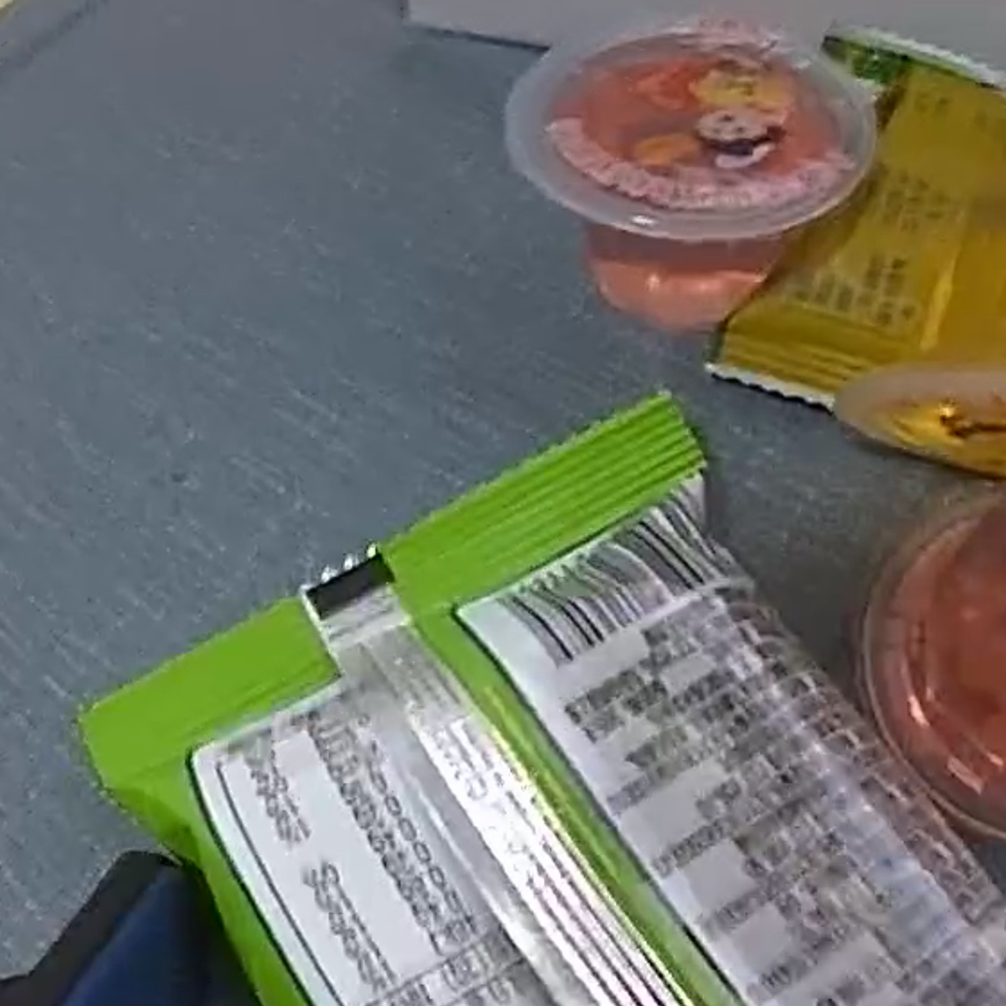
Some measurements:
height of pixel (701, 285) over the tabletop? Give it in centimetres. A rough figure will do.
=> Roughly 2 cm
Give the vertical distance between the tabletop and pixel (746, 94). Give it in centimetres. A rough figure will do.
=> Roughly 3 cm
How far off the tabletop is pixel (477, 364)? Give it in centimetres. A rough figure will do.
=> Roughly 0 cm
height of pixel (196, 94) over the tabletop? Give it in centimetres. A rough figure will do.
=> Roughly 0 cm
